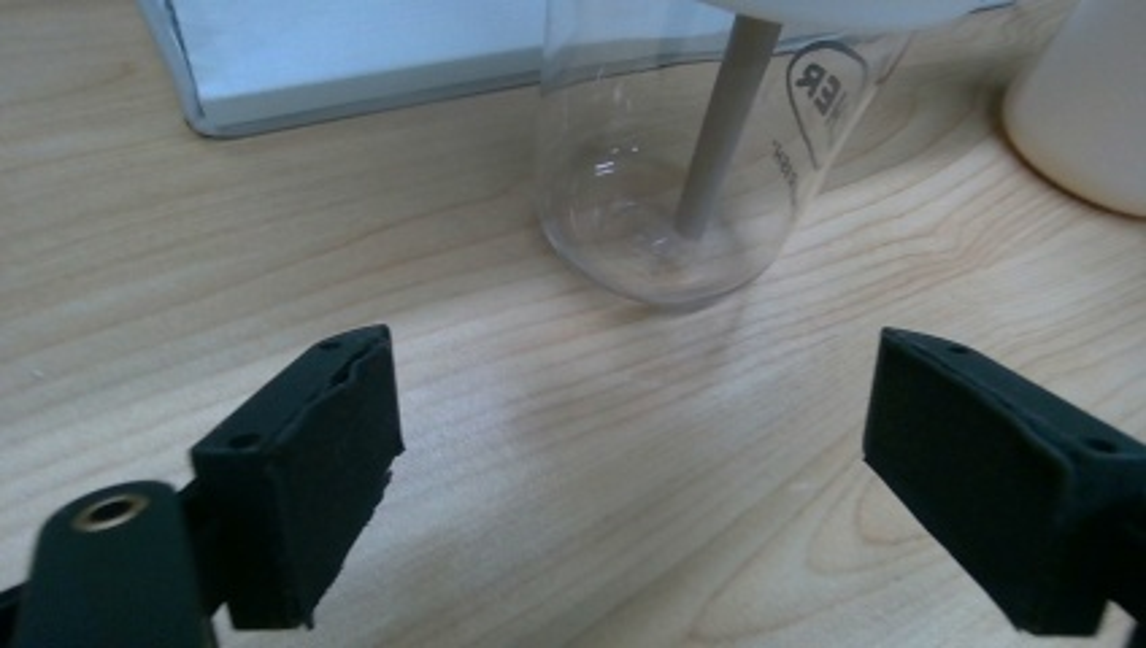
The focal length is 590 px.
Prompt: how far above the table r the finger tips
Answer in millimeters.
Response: The drop is 32 mm.

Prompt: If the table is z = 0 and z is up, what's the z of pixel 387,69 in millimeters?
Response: It's 16 mm up.

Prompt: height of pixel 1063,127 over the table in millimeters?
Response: It's 19 mm up.

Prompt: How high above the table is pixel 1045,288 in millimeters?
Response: Its height is 0 mm.

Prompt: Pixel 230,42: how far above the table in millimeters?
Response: It's 15 mm up.

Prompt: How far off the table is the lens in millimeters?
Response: It's 128 mm up.

